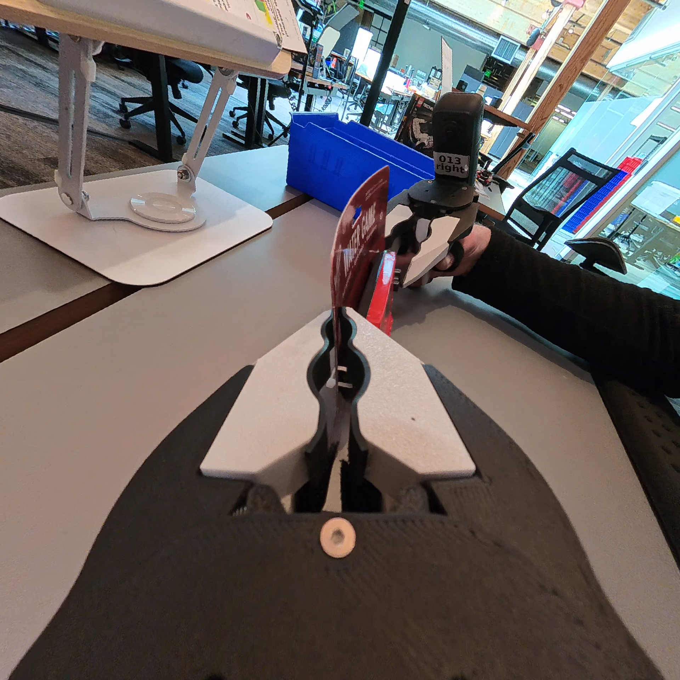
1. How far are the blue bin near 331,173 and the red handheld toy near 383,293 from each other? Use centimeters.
36.7
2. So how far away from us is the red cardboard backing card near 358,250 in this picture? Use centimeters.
17.3
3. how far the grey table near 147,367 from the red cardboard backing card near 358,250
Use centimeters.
16.5
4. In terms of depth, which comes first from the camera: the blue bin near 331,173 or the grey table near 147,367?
grey table
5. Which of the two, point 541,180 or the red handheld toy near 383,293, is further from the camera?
point 541,180
